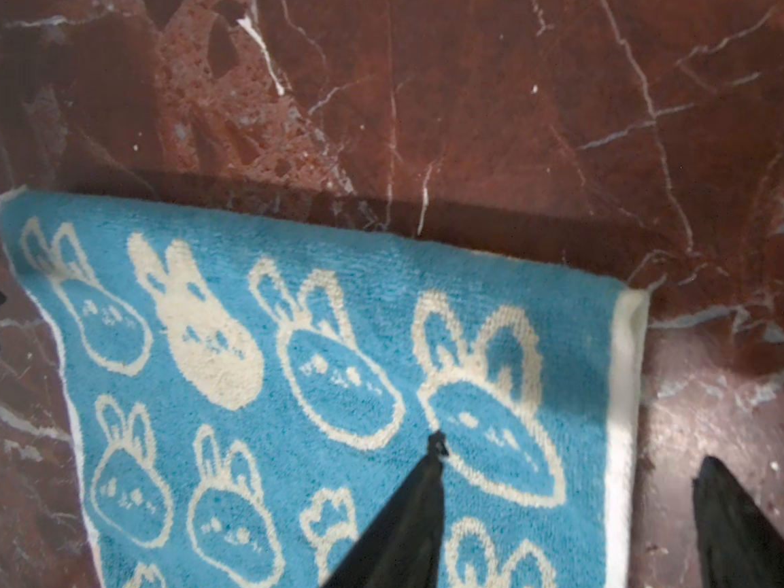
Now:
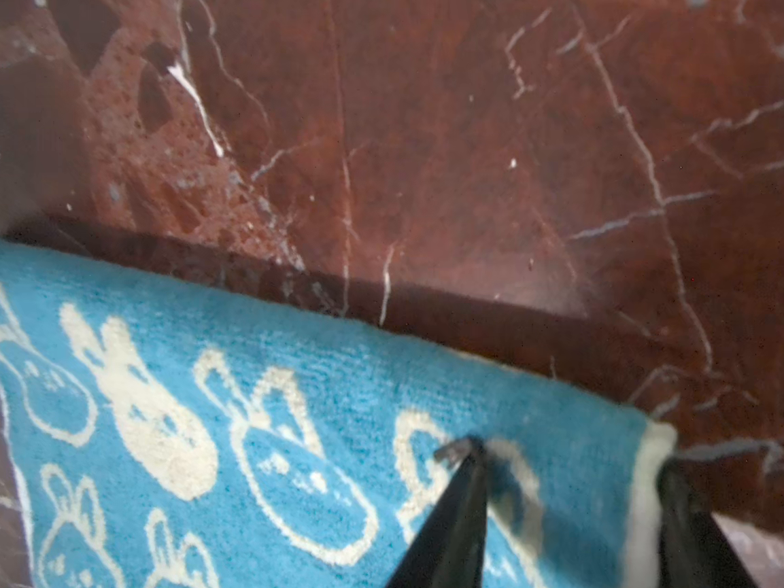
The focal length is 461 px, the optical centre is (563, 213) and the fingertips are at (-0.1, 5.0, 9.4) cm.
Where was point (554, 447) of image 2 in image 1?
[551, 303]
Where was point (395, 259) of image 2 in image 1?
[433, 175]
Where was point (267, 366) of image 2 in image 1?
[313, 268]
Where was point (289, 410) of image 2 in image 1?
[329, 303]
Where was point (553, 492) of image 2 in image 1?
[550, 340]
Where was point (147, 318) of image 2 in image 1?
[208, 238]
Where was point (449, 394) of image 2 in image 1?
[466, 277]
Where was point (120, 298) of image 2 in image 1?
[182, 224]
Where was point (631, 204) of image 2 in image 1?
[629, 118]
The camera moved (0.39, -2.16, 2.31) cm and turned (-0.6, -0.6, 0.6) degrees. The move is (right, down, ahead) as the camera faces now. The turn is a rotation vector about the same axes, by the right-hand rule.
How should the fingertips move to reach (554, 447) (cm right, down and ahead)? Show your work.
In image 1: (551, 303)
Lens distortion: small
With the camera's turn undone = (551, 303) rotated by (0.6, 0.6, -0.6) degrees = (557, 298)
Parallax in y = 298 − 447 = -149 px
Pixels from centre = 298 − 213 = 85 px
Depth = (focal length × move down − pixels from centre × move ahead) ÷ parallax = (461 × (-2.16) − 85 × 2.31) ÷ (-149) = (-995.76 − 196.35) ÷ (-149) = -1192.11 ÷ (-149) = 8.0 cm
Right of the camera ≈ -0.2 cm
Down from the camera ≈ 3.8 cm
Offset = (right, down, depth) − fingertips = (-0.2, 3.8, 8.0) − (-0.1, 5.0, 9.4) = (-0.1, -1.2, -1.4) cm
Between the fingers? maybe
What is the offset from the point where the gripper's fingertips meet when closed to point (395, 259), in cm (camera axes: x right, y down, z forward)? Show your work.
In image 1: (433, 175)
Lens distortion: small
With the camera's turn undone = (433, 175) rotated by (0.6, 0.6, -0.6) degrees = (438, 172)
Parallax in y = 172 − 259 = -87 px
Pixels from centre = 172 − 213 = -41 px
Depth = (focal length × move down − pixels from centre × move ahead) ÷ parallax = (461 × (-2.16) − (-41) × 2.31) ÷ (-87) = (-995.76 − (-94.71)) ÷ (-87) = -901.05 ÷ (-87) = 10.4 cm
Right of the camera = (x − centre x) × depth ÷ focal length = (395 − 563) × 10.4 ÷ 461 = -3.8 cm
Down from the camera = (y − centre y) × depth ÷ focal length = (259 − 213) × 10.4 ÷ 461 = 1.0 cm
Offset = (right, down, depth) − fingertips = (-3.8, 1.0, 10.4) − (-0.1, 5.0, 9.4) = (-3.7, -4.0, 1.0) cm
Between the fingers? no
